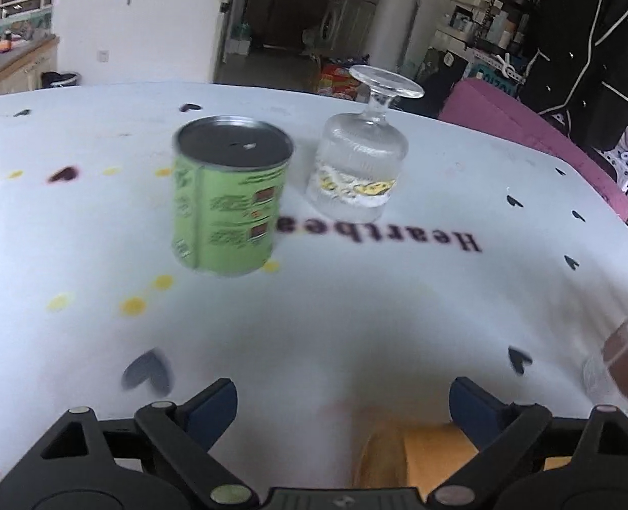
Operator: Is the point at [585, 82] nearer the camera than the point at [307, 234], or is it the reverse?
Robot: the point at [307, 234]
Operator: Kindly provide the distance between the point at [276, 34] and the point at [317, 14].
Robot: 513 mm
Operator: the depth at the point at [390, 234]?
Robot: 322 mm
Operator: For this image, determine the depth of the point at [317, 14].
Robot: 3688 mm
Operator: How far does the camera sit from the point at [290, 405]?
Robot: 188 mm
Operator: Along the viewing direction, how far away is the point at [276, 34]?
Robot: 3763 mm
